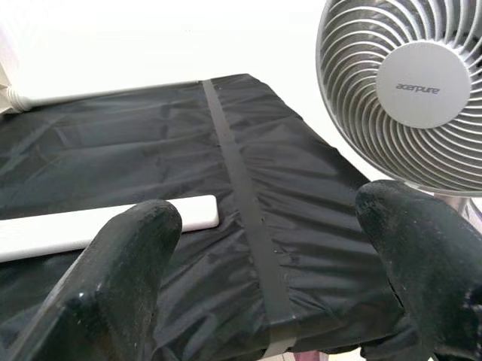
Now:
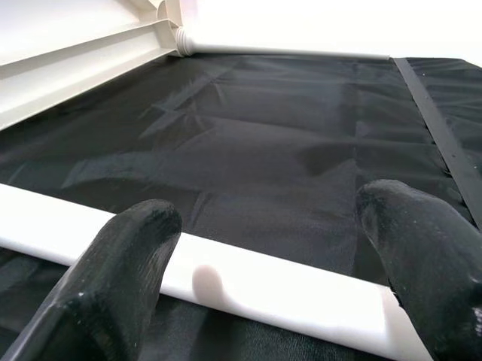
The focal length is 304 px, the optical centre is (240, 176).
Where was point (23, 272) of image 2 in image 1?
out of view
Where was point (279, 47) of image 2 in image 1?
[110, 88]
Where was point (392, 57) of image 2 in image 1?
[201, 80]
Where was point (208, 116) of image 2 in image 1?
[54, 152]
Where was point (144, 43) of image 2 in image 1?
out of view
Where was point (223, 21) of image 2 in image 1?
[51, 74]
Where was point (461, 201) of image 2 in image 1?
[220, 160]
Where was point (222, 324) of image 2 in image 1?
hidden
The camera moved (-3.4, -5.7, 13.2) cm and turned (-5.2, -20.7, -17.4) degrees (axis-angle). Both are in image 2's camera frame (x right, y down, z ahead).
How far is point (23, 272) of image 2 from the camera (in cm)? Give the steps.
Match in image 1: out of view, so can't triangulate
Estimated depth ~ 17.0 cm
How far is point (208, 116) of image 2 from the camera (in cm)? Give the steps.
Match in image 1: (54, 152)
Lens distortion: small
Corrected for the turn = (54, 152) rotated by (5.2, 20.7, 17.4) degrees = (196, 96)
Parallax in y = 96 - 116 = -20 px
Pixels from centre = 96 - 176 = -80 px
Depth = (focal length * move down - pixels from centre * move ahead) / parallax = (304 * (-5.7) - (-80) * 13.2) / (-20) = (-1732.8 - (-1056)) / (-20) = -676.8 / (-20) = 33.8 cm
